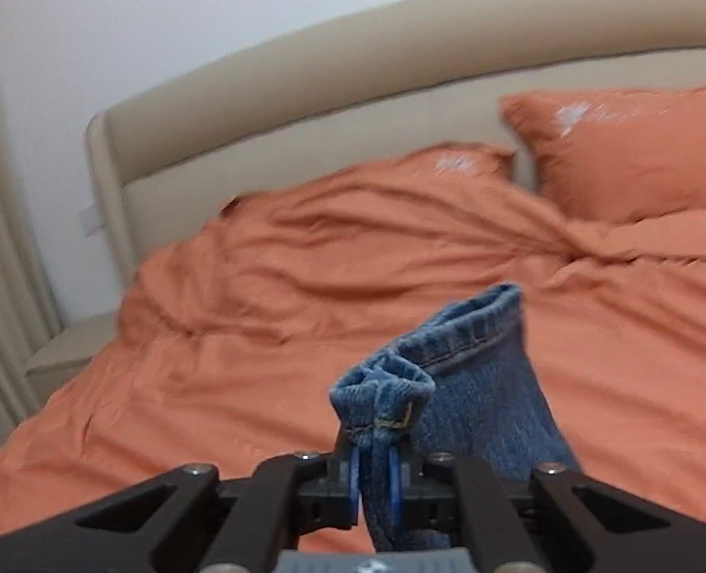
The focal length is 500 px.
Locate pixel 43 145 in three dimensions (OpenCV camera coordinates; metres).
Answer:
(-1.081, -0.503, 1.458)

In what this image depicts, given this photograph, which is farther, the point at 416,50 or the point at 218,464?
the point at 416,50

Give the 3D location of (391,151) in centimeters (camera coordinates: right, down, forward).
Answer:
(8.9, -32.3, 116.9)

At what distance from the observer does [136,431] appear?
0.69 metres

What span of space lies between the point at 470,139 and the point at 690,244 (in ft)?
1.88

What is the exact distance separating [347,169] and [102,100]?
2.834ft

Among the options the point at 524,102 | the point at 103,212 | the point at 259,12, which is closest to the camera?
the point at 524,102

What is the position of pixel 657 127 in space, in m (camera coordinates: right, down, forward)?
(0.631, -0.345, 0.872)

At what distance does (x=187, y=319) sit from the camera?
38.89 inches

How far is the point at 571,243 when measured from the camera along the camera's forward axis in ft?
2.65

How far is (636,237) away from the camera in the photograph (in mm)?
789

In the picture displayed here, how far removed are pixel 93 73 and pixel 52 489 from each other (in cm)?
128.9

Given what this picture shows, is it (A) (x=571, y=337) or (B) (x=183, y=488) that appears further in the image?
(A) (x=571, y=337)

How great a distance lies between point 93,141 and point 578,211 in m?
1.32

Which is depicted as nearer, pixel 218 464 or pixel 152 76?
pixel 218 464

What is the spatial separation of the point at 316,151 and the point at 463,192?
456 millimetres

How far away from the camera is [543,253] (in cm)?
82.6

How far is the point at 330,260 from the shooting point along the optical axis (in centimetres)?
92.9

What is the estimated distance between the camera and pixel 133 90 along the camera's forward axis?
1341 millimetres

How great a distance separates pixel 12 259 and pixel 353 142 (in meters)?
1.26

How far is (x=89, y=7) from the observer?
1254 mm

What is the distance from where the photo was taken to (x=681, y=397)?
449 mm

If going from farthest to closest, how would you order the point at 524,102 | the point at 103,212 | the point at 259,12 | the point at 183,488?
the point at 103,212 > the point at 259,12 > the point at 524,102 > the point at 183,488
